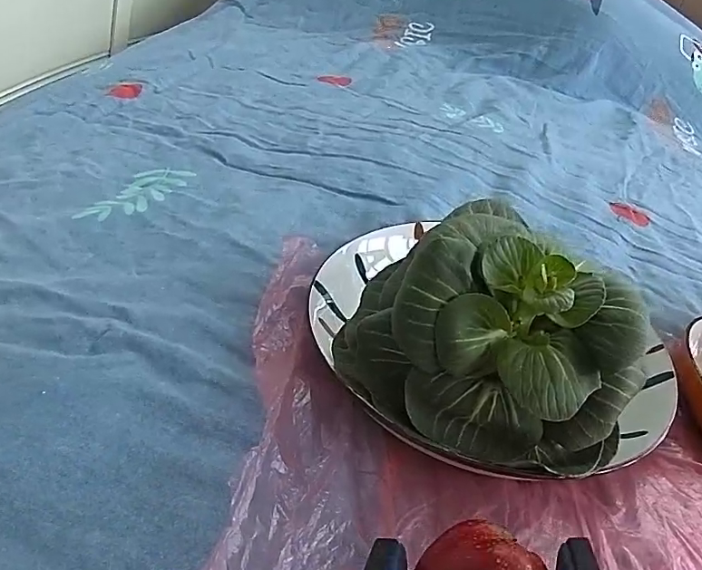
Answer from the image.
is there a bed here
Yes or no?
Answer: yes
